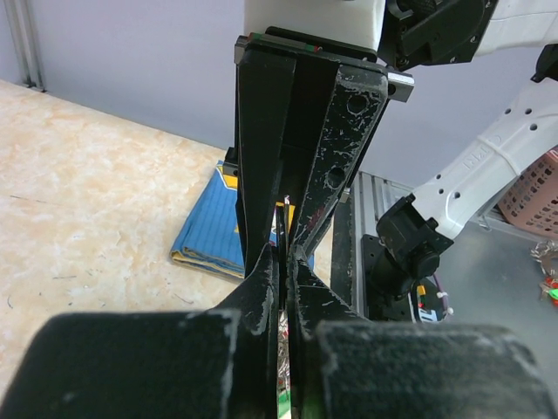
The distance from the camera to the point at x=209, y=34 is 0.627 meters.
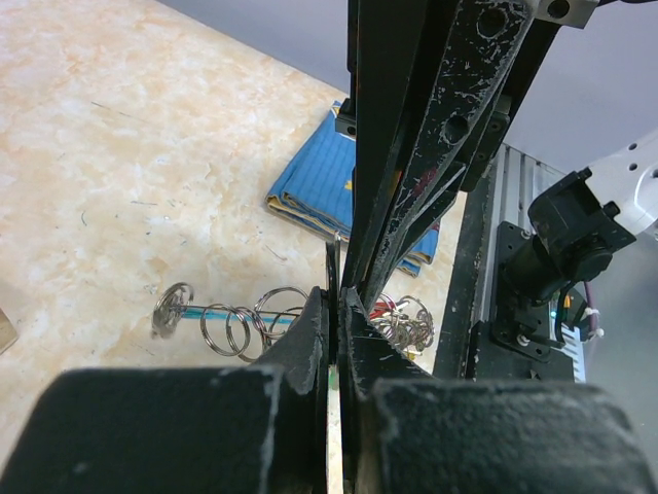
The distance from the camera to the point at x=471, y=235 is 0.549 meters.
